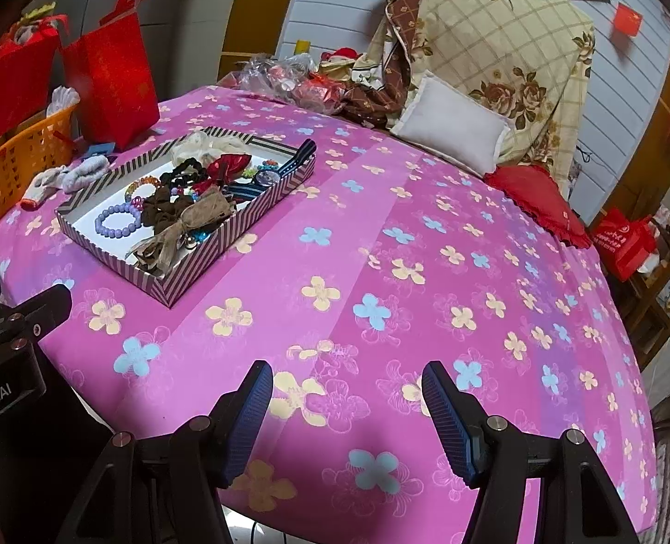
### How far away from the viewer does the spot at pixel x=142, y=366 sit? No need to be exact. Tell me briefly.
Looks like 18 cm.

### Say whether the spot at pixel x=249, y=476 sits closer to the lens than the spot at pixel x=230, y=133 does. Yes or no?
yes

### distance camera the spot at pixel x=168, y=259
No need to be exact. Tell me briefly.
24 cm or so.

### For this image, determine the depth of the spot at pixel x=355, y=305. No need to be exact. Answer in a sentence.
It's roughly 28 cm from the lens.

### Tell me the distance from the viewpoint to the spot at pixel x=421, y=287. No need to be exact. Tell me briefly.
33 cm from the camera.

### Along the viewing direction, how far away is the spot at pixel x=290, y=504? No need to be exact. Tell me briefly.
Depth: 14 cm.

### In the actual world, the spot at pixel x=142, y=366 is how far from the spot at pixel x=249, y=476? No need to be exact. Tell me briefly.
Roughly 12 cm.

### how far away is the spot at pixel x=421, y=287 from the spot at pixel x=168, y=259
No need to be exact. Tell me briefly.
Roughly 27 cm.

